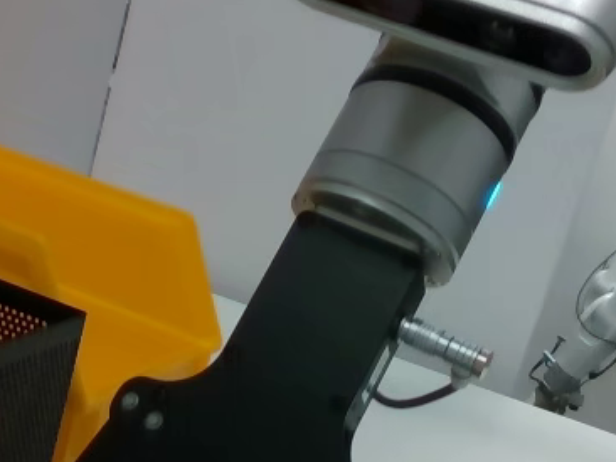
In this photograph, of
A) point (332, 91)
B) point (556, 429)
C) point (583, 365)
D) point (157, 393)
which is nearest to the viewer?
point (157, 393)

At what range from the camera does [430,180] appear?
0.284 metres

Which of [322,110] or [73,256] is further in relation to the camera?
[322,110]

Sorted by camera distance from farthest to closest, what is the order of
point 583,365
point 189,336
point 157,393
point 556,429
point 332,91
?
point 583,365
point 332,91
point 556,429
point 189,336
point 157,393

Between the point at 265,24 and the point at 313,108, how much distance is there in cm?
7.8

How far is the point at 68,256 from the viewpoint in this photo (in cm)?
54.1

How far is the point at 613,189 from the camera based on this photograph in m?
2.450

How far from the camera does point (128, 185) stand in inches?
34.49

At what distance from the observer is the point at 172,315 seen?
0.526m

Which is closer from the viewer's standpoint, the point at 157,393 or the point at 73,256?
the point at 157,393

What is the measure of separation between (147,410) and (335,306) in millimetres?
59

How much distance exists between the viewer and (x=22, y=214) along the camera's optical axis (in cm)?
54.8

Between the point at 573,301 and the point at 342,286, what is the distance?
231.3 cm

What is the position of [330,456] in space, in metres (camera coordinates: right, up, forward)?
(0.006, -0.059, 0.268)

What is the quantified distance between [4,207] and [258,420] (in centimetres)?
32.4

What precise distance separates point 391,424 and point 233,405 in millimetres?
401

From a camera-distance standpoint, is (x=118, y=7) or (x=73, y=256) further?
(x=118, y=7)

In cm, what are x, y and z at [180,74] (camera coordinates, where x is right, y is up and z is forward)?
(-10.5, 13.0, 85.5)

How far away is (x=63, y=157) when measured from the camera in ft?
2.722

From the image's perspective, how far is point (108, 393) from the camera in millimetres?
420

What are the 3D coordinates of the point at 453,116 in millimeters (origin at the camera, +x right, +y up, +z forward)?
(40, 32, 288)

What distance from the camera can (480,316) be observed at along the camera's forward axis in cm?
84.0

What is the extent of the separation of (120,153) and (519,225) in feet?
1.104
